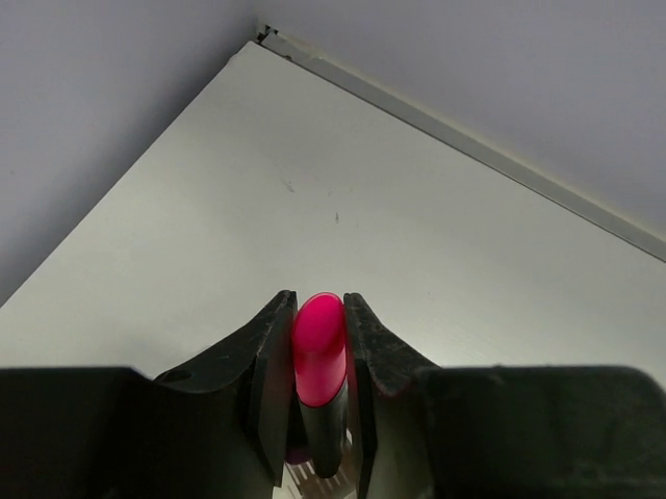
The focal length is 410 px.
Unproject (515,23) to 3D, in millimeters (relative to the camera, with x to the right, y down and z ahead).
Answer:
(152, -196, 341)

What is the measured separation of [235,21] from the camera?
435mm

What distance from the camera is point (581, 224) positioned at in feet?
1.355

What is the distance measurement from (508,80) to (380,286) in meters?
0.232

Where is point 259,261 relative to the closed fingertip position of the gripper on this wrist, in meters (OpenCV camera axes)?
(-0.059, -0.011, 0.195)

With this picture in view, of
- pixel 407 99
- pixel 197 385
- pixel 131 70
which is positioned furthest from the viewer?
pixel 407 99

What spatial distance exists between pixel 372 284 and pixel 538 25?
25.5 cm

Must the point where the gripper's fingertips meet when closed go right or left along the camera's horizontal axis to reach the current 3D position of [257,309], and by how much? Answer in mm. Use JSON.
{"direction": "left", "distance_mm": 58}

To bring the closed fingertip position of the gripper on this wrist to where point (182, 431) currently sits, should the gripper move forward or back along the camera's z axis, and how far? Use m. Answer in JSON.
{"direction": "back", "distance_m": 0.099}

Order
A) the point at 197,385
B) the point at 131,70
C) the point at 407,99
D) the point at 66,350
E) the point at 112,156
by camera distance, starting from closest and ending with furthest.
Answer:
the point at 197,385
the point at 66,350
the point at 131,70
the point at 112,156
the point at 407,99

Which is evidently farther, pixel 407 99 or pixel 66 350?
pixel 407 99

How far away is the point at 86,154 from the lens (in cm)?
34.7

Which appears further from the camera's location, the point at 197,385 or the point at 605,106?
the point at 605,106

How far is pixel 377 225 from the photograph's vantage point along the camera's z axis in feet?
1.229

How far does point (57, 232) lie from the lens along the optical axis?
13.54 inches

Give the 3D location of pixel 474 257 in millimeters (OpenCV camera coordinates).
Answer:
(128, 2, 377)

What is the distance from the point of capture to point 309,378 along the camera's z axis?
13.7 cm

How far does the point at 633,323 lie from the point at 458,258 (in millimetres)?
175

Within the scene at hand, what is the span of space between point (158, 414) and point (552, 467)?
0.039m

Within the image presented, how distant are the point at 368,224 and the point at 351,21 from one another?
0.709ft

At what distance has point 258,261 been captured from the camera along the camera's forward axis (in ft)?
1.131

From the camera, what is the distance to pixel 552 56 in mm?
347

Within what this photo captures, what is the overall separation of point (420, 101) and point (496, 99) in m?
0.083

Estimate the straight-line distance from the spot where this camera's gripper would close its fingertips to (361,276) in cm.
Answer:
20.7

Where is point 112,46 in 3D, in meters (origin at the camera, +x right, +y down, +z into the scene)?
(-0.174, -0.163, 0.313)

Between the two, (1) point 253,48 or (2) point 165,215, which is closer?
(2) point 165,215

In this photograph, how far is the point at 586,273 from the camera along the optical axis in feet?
1.274
